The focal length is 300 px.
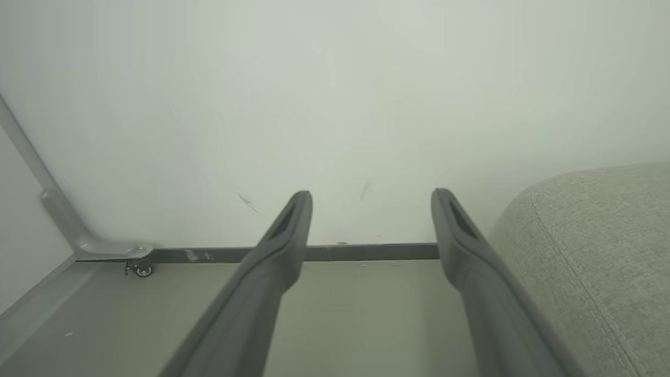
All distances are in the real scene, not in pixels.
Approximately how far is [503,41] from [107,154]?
81.3 cm

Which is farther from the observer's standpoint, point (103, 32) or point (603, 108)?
point (103, 32)

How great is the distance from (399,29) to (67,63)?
2.076 feet

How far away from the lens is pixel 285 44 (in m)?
0.52

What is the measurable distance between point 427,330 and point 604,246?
413 mm

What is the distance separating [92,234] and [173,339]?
1.429 ft

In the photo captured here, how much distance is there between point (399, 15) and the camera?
462 millimetres

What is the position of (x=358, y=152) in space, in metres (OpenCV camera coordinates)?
(0.048, -0.069, 0.590)

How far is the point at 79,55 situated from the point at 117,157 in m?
0.21

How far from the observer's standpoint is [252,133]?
61.6 cm

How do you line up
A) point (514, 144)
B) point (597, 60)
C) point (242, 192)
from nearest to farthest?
point (597, 60) → point (514, 144) → point (242, 192)

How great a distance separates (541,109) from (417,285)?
1.343ft

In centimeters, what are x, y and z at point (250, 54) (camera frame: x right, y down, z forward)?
(-14.0, -22.5, 54.1)

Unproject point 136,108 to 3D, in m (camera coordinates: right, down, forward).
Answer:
(-0.392, -0.157, 0.640)

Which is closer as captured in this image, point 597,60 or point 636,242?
point 636,242

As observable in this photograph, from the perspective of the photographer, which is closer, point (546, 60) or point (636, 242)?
point (636, 242)

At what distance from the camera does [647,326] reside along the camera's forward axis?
151mm

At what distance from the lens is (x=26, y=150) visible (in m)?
0.74

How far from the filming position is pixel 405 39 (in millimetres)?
476

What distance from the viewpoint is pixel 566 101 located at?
18.31 inches

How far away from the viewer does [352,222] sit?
26.79 inches

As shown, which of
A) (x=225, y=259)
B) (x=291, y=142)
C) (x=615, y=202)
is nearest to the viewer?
(x=615, y=202)

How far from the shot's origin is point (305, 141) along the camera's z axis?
0.60m
